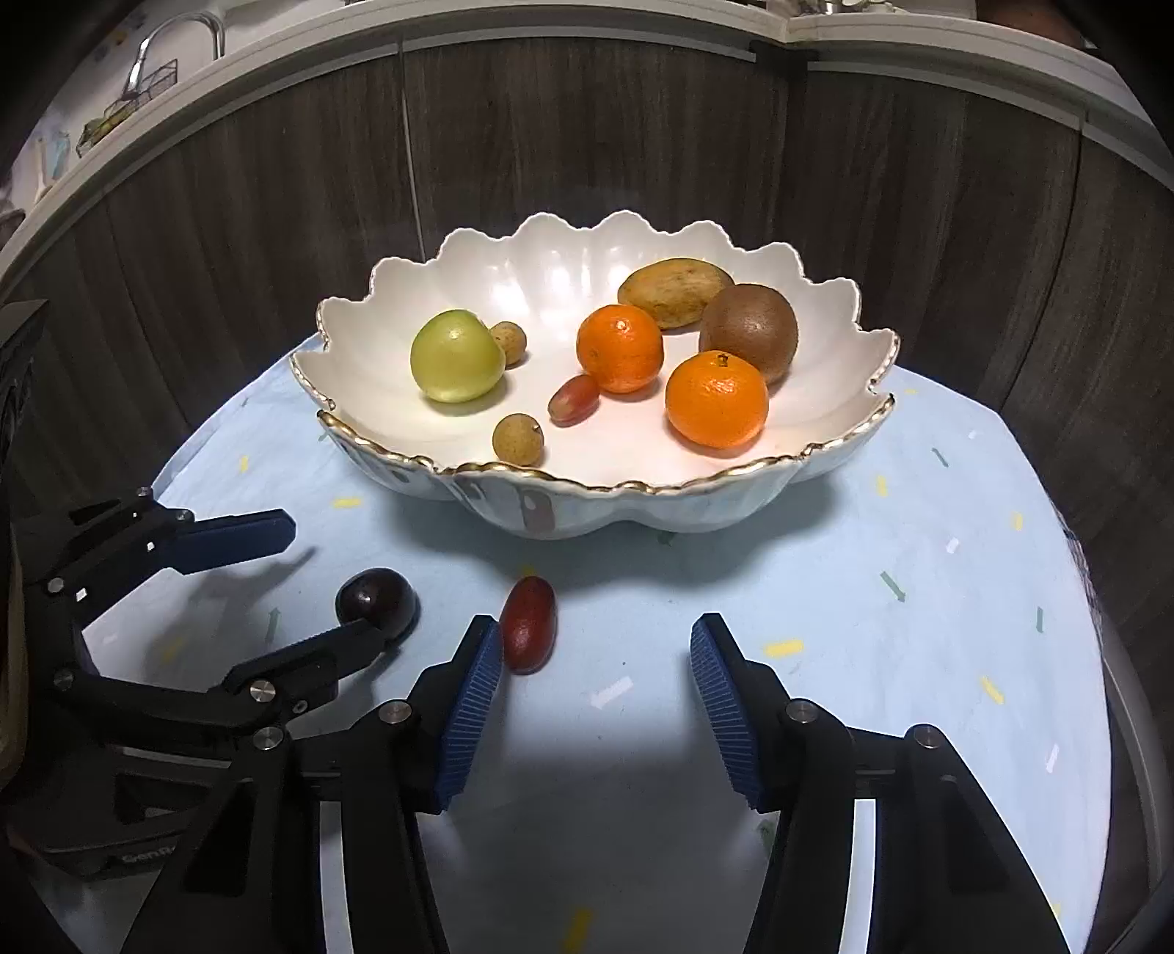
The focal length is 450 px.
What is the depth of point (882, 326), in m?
0.375
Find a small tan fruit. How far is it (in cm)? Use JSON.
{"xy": [515, 435], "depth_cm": 18.1}
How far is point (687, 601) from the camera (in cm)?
15.6
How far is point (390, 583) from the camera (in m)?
0.140
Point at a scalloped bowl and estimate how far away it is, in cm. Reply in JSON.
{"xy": [621, 465], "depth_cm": 19.4}
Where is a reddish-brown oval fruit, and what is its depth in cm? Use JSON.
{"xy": [527, 614], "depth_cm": 13.8}
